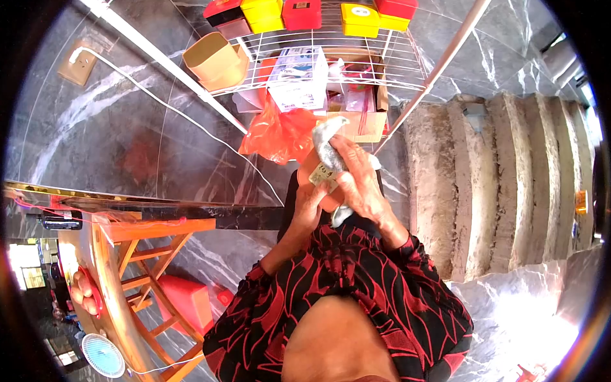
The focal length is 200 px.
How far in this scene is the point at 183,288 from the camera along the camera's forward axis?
1.086m

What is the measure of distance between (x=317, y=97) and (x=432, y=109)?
1026 millimetres

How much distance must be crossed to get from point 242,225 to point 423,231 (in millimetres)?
1122

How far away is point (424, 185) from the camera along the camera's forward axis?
3.399 feet

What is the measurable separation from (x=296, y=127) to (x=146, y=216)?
1.654m

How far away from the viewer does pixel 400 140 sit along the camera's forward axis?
1.161m

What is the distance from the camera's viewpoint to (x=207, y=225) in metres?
1.146

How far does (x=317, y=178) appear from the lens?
34.9 cm

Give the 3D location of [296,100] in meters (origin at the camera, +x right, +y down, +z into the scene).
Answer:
(-0.024, -0.243, 0.500)

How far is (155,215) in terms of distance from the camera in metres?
1.289

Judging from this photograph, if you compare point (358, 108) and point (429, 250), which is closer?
point (358, 108)

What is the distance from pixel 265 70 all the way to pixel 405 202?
105.1 cm

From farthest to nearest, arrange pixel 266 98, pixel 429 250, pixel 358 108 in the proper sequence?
pixel 429 250
pixel 358 108
pixel 266 98

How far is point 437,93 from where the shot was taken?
3.003 ft

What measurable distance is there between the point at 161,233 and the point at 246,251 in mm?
547

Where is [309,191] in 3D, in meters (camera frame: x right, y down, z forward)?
(0.007, 0.001, 0.367)

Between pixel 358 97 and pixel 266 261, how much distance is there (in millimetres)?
562

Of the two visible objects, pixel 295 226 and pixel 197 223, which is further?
pixel 197 223

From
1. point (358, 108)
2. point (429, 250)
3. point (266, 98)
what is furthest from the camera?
point (429, 250)

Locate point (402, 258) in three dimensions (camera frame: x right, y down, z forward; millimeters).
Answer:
(201, 140, 359)

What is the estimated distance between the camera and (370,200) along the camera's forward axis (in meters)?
0.300

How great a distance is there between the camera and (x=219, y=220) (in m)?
1.266

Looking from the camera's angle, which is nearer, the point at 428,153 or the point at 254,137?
the point at 254,137
